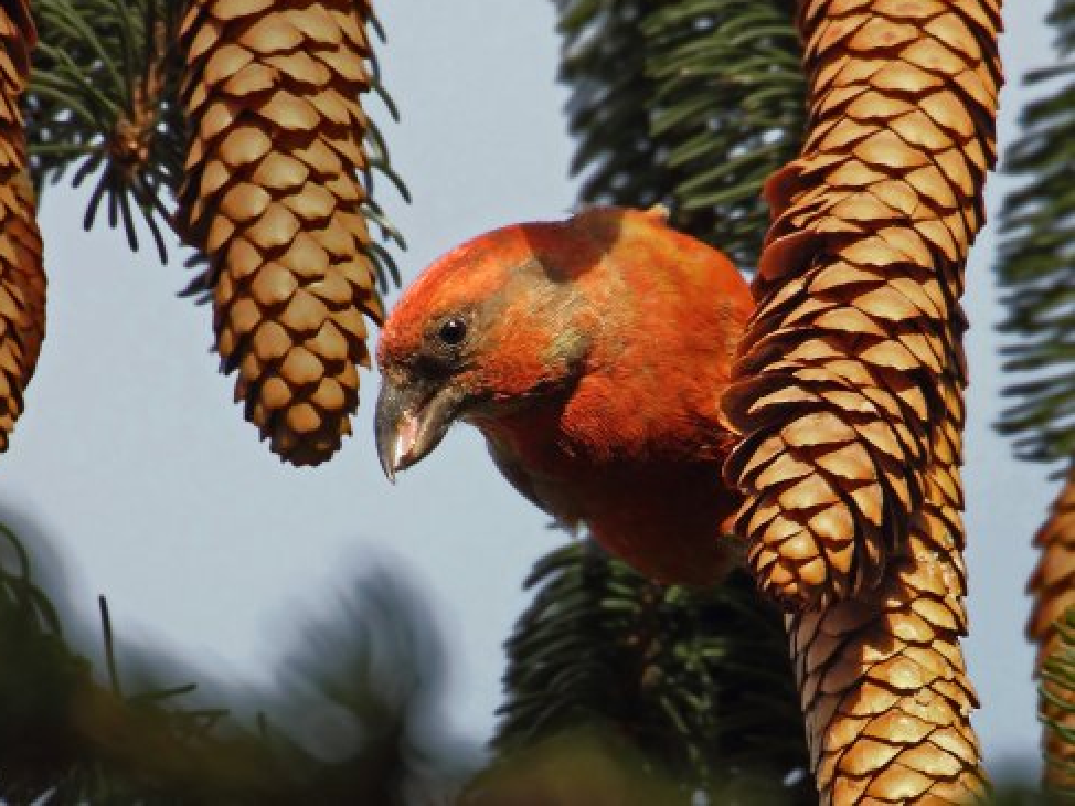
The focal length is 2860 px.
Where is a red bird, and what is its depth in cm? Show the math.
Position in the image: (579, 376)
Edges: (429, 270), (733, 495)
Size in the image = √((733 - 429)² + (495 - 270)²) = 378 px
True size ≈ 7.2 cm
Depth = focal length × true size / size in the image = 2860 × 7.2 / 378 = 54.5 cm
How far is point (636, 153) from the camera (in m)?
0.541
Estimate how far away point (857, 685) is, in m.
0.396
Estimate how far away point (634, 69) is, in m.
0.534
